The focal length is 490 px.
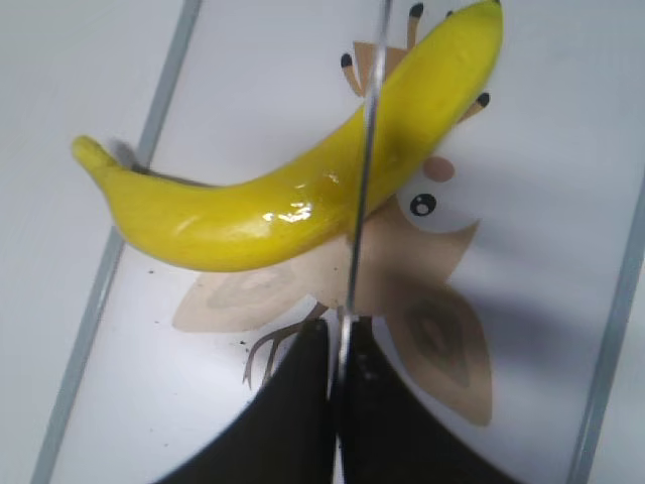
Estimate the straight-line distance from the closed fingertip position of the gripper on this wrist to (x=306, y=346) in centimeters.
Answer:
2.1

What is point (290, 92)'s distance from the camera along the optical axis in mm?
223

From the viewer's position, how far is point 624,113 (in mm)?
218

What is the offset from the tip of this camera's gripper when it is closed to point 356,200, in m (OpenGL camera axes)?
(0.010, 0.042, -0.066)

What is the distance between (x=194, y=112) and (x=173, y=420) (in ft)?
0.445

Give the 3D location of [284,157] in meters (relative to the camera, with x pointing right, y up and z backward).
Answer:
(-0.018, 0.031, -0.222)

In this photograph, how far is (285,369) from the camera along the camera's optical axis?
93mm

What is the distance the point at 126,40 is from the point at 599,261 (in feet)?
0.763

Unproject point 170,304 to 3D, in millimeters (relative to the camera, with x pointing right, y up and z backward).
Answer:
(-67, -34, -217)

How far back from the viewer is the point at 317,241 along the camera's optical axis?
191 mm

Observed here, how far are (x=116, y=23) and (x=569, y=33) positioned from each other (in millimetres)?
206

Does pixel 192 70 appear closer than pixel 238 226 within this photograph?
No

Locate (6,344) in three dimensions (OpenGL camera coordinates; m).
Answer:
(-0.143, -0.053, -0.224)

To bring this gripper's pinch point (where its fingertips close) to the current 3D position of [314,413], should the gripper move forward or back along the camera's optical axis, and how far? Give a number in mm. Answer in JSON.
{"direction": "back", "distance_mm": 40}

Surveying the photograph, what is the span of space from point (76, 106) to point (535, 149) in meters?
0.208

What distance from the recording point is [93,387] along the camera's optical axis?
0.216 metres

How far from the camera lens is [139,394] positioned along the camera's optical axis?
0.215m

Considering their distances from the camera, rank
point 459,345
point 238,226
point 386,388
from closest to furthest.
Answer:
point 386,388 < point 238,226 < point 459,345

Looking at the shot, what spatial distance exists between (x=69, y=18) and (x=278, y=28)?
0.098 m

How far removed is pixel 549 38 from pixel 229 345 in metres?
0.195

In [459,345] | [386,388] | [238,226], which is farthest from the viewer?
[459,345]

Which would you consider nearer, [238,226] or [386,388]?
[386,388]

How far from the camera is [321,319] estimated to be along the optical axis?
0.208 m

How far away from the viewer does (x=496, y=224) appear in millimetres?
215

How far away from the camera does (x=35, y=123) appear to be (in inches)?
9.03

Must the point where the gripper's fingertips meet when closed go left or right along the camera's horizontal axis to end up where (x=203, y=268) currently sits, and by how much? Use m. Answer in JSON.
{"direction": "left", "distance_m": 0.050}

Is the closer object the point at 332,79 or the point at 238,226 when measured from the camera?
the point at 238,226
